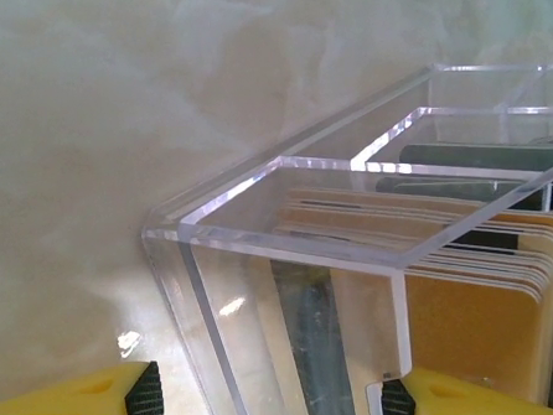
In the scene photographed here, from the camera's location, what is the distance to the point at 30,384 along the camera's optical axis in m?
0.09

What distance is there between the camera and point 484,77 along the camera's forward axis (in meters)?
0.15

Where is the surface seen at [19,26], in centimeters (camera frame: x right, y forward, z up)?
(-3.8, 7.1, 2.7)

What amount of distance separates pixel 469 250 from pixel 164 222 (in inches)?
2.21

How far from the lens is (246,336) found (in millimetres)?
108

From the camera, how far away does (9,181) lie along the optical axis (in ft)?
0.25

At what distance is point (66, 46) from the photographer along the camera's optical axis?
2.98 inches

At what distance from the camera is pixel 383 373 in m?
0.09

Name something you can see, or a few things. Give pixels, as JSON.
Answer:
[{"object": "clear stand", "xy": [288, 255]}]

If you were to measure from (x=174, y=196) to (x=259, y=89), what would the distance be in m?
0.03

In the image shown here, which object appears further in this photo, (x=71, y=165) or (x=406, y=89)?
(x=406, y=89)

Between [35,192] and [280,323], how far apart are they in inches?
2.07

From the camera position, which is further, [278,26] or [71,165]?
[278,26]

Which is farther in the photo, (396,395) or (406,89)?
(406,89)

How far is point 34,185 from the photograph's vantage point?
0.256 ft

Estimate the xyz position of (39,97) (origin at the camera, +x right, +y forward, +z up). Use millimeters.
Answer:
(-37, 75, 17)

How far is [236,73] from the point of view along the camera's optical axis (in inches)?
3.84

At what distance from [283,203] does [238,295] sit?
0.02 m
